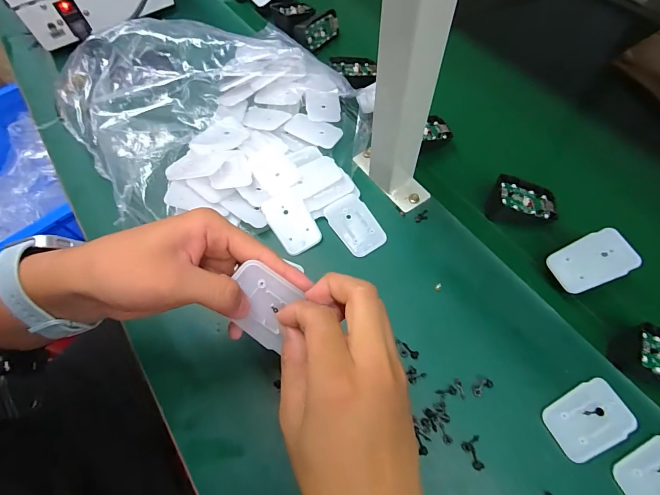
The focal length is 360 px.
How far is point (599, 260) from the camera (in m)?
0.338
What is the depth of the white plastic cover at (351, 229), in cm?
38.7
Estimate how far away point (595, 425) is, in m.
0.294
